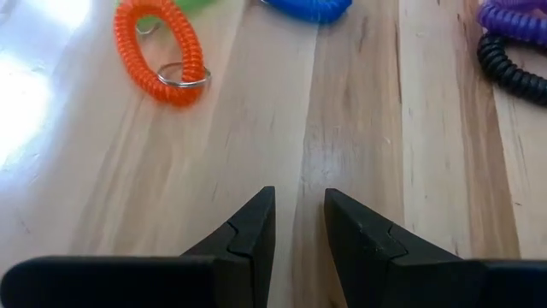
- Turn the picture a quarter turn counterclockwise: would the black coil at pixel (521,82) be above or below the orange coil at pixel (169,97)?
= above
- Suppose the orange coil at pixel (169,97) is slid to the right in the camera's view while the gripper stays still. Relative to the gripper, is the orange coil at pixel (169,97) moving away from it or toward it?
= toward it
